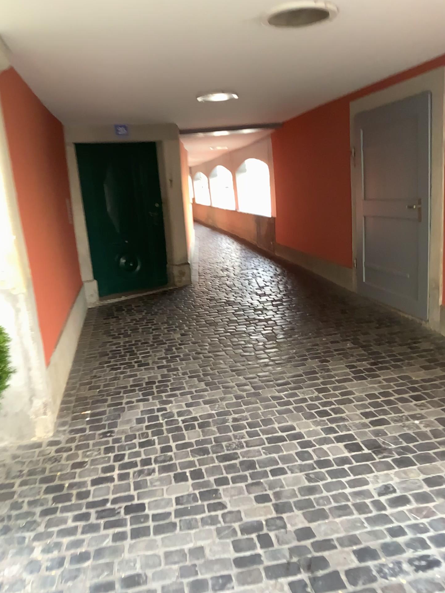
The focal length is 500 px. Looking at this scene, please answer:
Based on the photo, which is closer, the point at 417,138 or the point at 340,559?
the point at 340,559

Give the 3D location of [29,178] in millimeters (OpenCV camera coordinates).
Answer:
(-1231, -755, 3166)

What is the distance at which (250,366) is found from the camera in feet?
12.3

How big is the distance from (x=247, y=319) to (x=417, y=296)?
61.7 inches

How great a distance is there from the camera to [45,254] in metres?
3.57

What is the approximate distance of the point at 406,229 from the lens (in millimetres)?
4343

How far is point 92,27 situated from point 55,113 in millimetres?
2377

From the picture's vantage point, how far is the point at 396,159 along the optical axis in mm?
4361

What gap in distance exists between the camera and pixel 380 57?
3571 millimetres

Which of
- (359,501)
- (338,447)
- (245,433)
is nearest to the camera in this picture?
(359,501)

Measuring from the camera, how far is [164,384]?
351 cm

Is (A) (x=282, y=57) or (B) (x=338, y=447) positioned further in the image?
(A) (x=282, y=57)

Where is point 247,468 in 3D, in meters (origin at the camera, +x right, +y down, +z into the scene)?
(0.13, 0.85, 2.44)

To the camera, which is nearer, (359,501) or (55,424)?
(359,501)

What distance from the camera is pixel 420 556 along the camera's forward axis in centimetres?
183

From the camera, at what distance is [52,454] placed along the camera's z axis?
8.82ft

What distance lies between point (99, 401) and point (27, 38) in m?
2.16

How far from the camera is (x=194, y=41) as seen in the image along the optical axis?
275cm

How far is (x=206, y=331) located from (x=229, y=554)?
280cm

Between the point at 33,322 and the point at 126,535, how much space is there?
1355mm

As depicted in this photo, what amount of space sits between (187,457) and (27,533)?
820 mm

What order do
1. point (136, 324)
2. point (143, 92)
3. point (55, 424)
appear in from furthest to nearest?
point (136, 324), point (143, 92), point (55, 424)

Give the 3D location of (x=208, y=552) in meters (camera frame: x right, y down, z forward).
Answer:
(-0.05, 0.99, 1.92)
